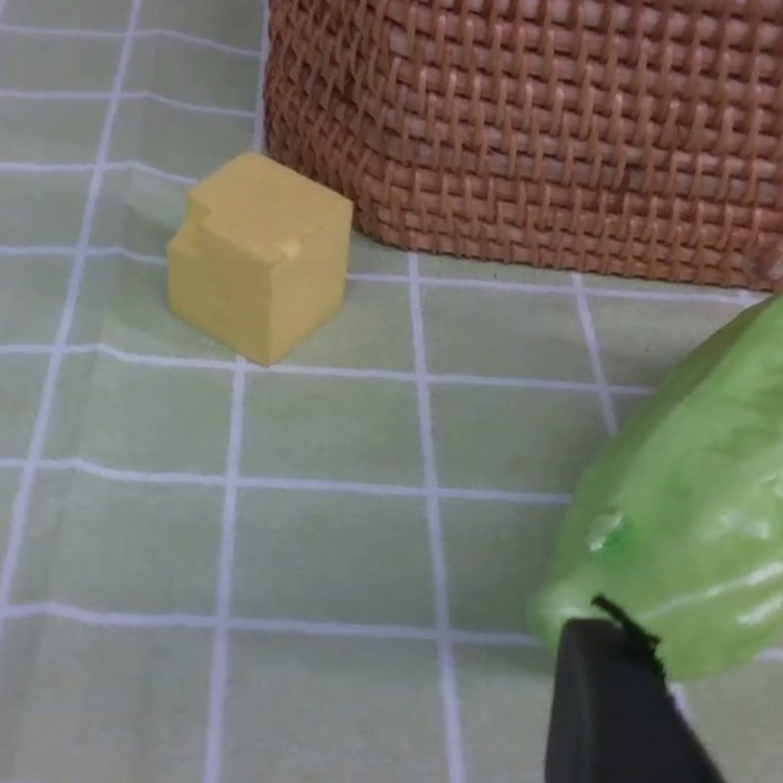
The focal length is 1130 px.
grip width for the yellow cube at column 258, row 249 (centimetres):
4.8
